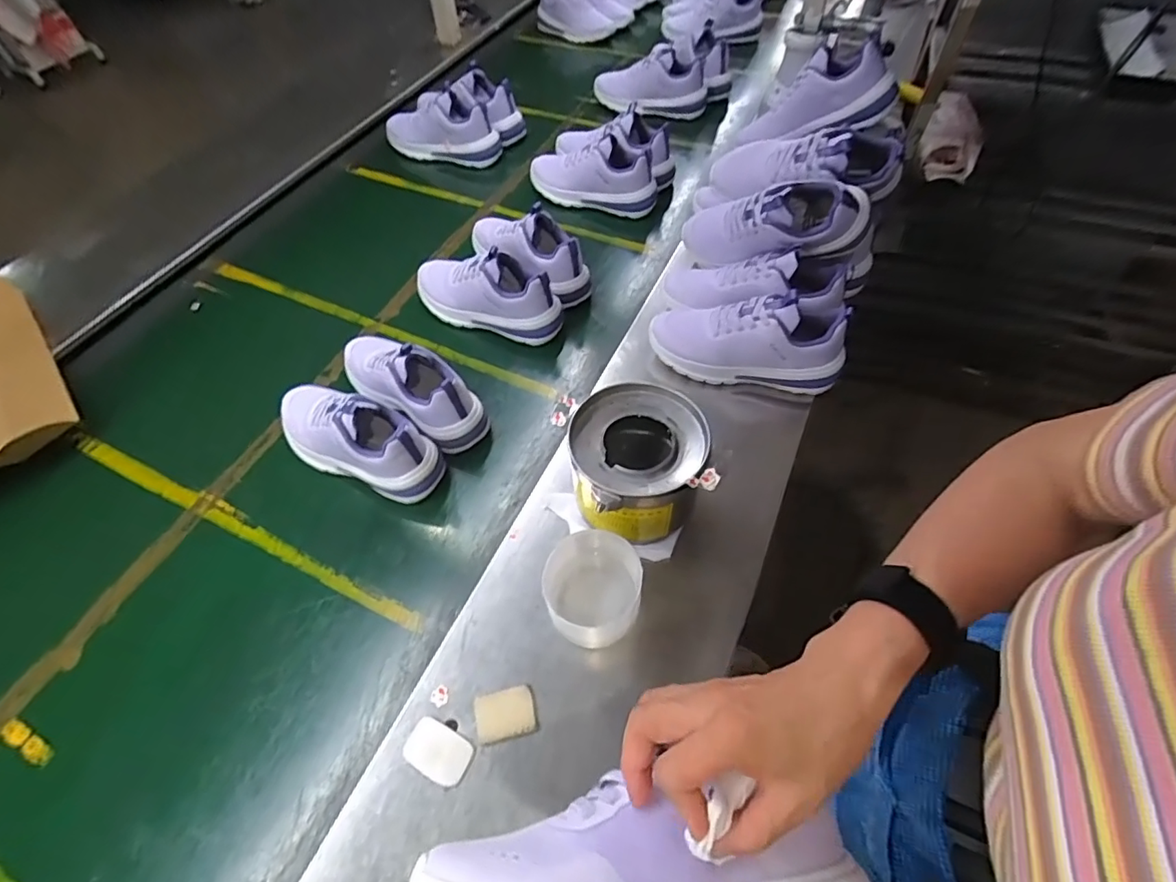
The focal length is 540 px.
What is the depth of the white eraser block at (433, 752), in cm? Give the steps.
Opposite edges: (410, 733), (467, 768)
Physical span across the view ≈ 6.1 cm
Apparent span = √((467 − 410)² + (768 − 733)²) = 67 px
Distance = focal length × physical span / apparent span = 540 × 6.1 / 67 = 49.2 cm
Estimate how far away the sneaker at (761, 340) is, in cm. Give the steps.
Opposite edges: (648, 329), (845, 352)
Physical span across the view ≈ 25.6 cm
Apparent span = √((845 − 648)² + (352 − 329)²) = 198 px
Distance = focal length × physical span / apparent span = 540 × 25.6 / 198 = 69.8 cm
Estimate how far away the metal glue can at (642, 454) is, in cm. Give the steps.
Opposite edges: (642, 383), (642, 545)
Physical span across the view ≈ 17.6 cm
Apparent span = 545 − 383 = 162 px
Distance = focal length × physical span / apparent span = 540 × 17.6 / 162 = 58.7 cm
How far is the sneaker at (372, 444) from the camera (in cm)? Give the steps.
Opposite edges: (280, 407), (444, 473)
Physical span across the view ≈ 22.0 cm
Apparent span = √((444 − 280)² + (473 − 407)²) = 177 px
Distance = focal length × physical span / apparent span = 540 × 22.0 / 177 = 67.1 cm
